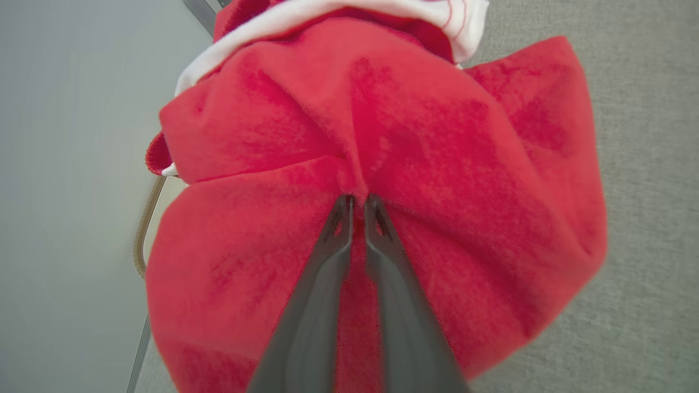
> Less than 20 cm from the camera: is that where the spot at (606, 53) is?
yes
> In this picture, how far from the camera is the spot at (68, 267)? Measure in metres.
approximately 0.318 m
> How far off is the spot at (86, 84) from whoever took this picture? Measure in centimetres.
approximately 33.4 cm
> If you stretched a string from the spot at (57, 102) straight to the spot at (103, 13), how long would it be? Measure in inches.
approximately 5.3 in
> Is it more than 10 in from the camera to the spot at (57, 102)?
yes
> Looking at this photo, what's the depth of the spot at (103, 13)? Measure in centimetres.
approximately 33.5 cm
